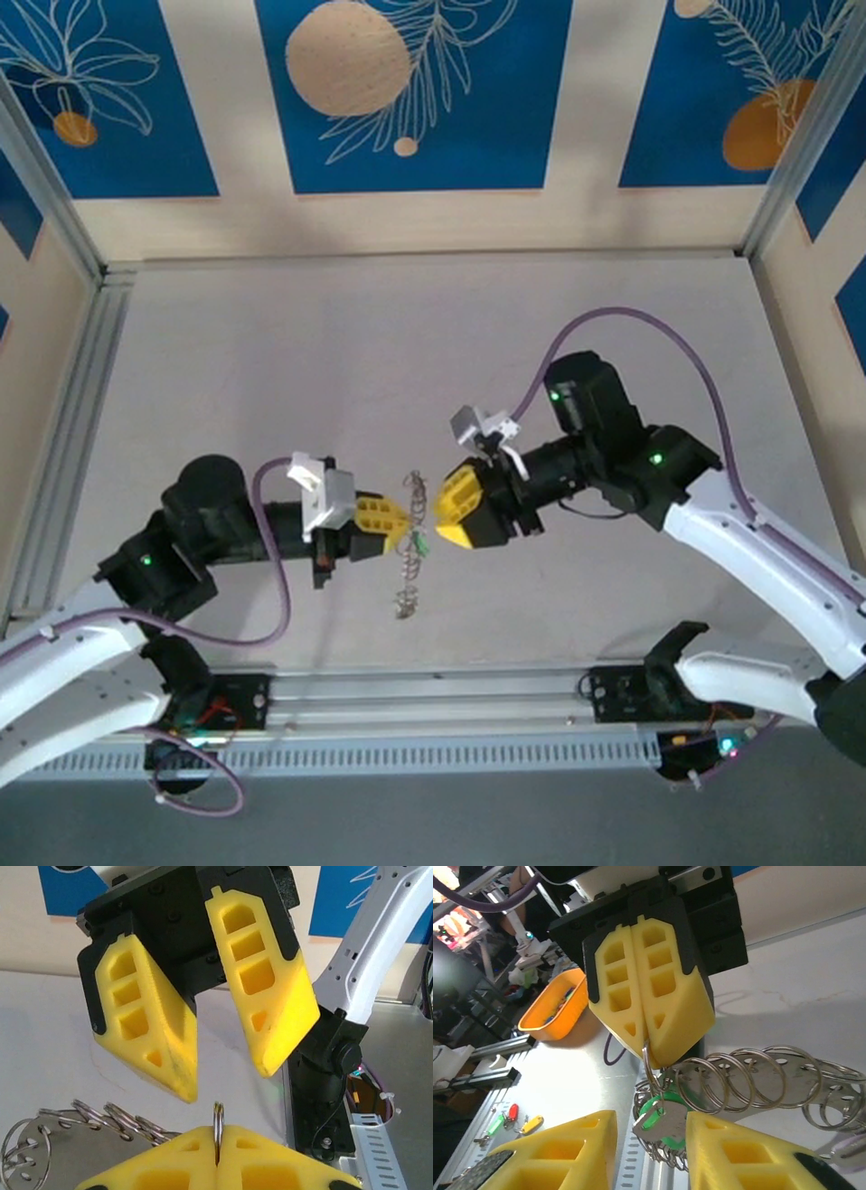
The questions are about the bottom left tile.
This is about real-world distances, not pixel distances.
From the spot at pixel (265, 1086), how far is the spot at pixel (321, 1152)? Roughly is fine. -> approximately 13 centimeters
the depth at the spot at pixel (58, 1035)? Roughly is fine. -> approximately 60 centimeters
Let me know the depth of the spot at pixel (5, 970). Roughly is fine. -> approximately 79 centimeters
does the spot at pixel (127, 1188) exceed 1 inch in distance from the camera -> yep
